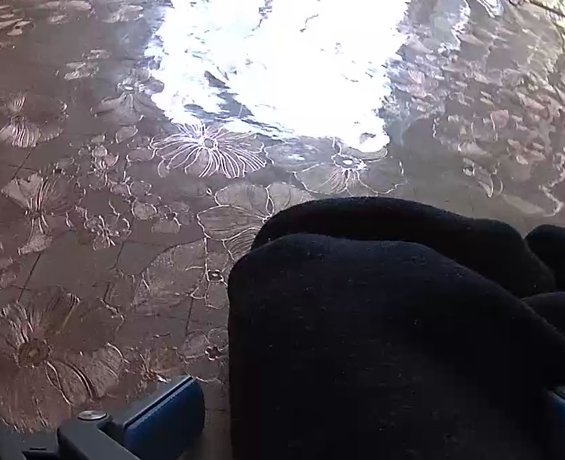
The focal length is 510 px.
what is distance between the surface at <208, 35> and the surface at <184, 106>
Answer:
Around 10.7 cm.
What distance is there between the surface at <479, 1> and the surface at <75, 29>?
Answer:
roughly 55.1 cm
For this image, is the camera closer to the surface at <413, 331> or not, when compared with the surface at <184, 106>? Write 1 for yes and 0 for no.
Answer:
1
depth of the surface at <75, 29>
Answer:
33.4 cm, roughly.
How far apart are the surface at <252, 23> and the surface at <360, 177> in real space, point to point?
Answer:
~19.7 cm
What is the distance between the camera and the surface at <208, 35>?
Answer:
35.2 cm.
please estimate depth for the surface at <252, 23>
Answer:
I'd say 38.6 cm.
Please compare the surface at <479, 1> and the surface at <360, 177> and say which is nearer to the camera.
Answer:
The surface at <360, 177> is closer to the camera.
